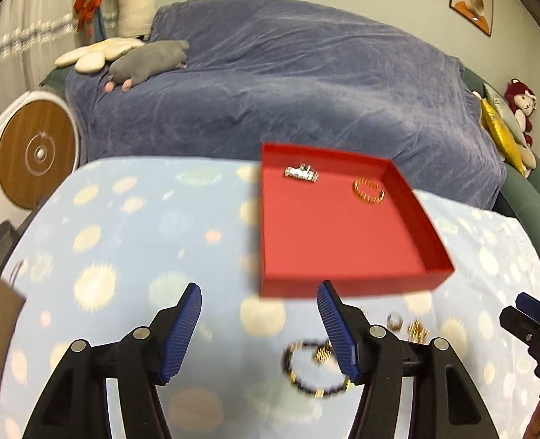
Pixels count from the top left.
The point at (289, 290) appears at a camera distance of 21 cm.
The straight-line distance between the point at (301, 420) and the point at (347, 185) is 35 cm.
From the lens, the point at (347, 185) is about 38 cm away.
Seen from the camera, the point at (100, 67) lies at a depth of 67 cm.
